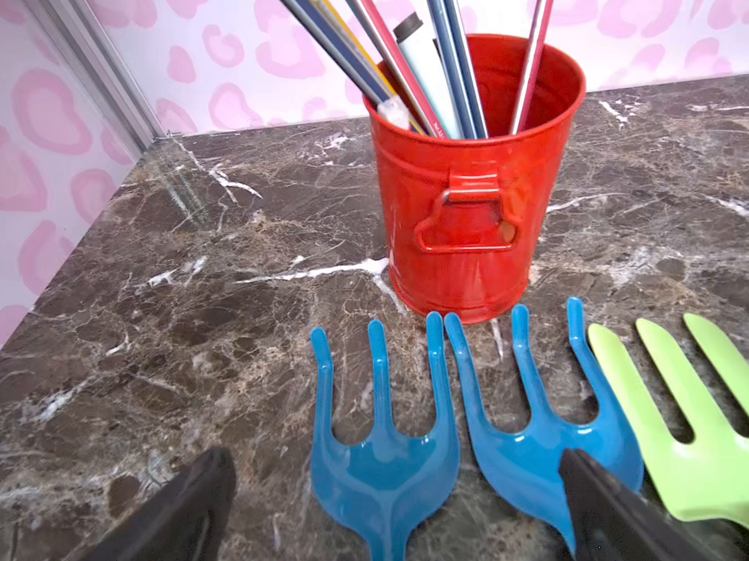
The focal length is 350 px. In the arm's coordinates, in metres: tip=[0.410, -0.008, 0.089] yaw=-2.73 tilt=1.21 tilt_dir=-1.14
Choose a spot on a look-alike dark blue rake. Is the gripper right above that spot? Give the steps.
Look-alike dark blue rake: at (385, 482)
Where the gripper would land: (407, 517)
Offset right in the image ≈ -0.010 m
Offset up in the image ≈ 0.013 m
Image right, in the arm's axes = (cos(yaw), sin(yaw)) = (cos(-2.73), sin(-2.73)) = (-0.916, -0.400)
Image up, in the arm's axes = (-sin(yaw), cos(yaw)) = (0.400, -0.916)
Move = offset right × image right + offset up × image up = -0.010 × (-0.916, -0.400) + 0.013 × (0.400, -0.916) = (0.014, -0.008) m
Target = tip + move = (0.410, -0.008) + (0.014, -0.008) = (0.424, -0.016) m
Distance to move = √(0.014² + (-0.008)²) = 0.016 m
Lined up (within 0.02 m)? 0.016 < 0.02, so yes
